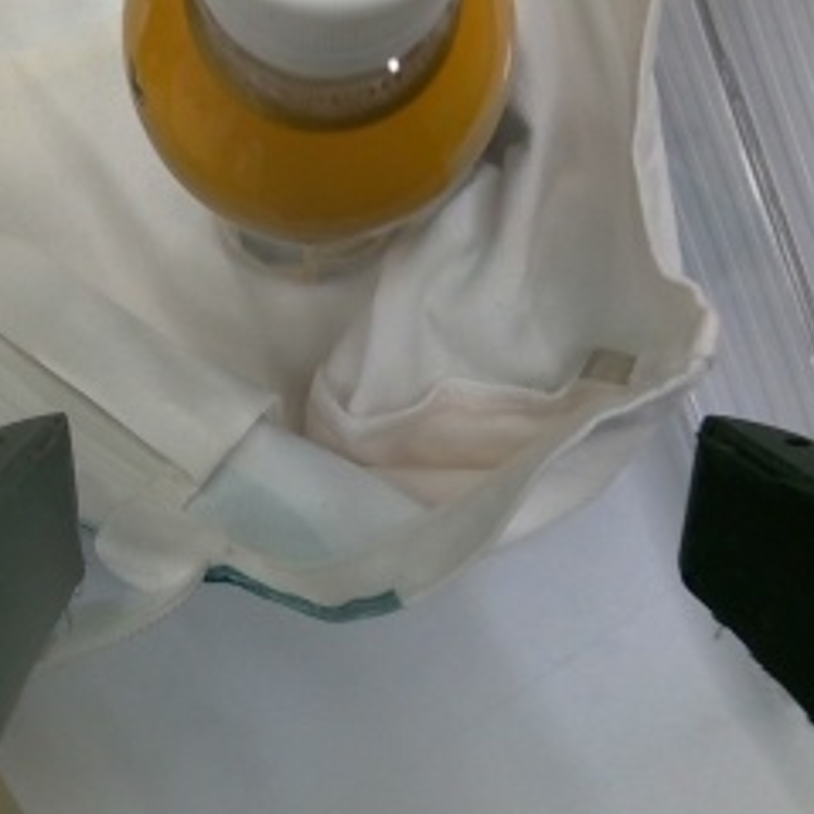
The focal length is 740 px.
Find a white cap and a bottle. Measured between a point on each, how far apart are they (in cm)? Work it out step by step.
White cap: at (325, 39), depth: about 8.4 cm
Bottle: at (321, 100), depth: about 9.8 cm
Gap in the image plane: about 0.1 cm
Depth gap = 9.8 - 8.4 = 1.4 cm
Distance = sqrt(gap in the image plane^2 + depth gap^2) = sqrt(0.1^2 + 1.4^2) = 1.4 cm
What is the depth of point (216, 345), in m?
0.238
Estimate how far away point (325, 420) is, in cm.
20.2
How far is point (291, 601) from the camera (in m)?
0.147
